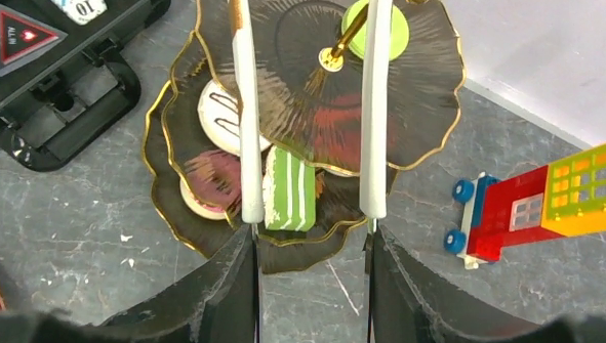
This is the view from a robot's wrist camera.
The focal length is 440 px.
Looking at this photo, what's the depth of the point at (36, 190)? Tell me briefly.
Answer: Roughly 43.7 cm.
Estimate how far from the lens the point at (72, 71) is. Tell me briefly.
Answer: Roughly 44.0 cm.
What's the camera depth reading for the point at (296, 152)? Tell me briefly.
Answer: Estimated at 24.1 cm.
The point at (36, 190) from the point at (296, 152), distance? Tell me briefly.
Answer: Estimated: 32.3 cm.
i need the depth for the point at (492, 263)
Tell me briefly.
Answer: The point at (492, 263) sits about 52.7 cm away.
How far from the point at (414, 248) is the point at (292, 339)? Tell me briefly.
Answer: approx 17.5 cm
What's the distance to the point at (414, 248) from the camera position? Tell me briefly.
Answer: Maybe 51.5 cm.
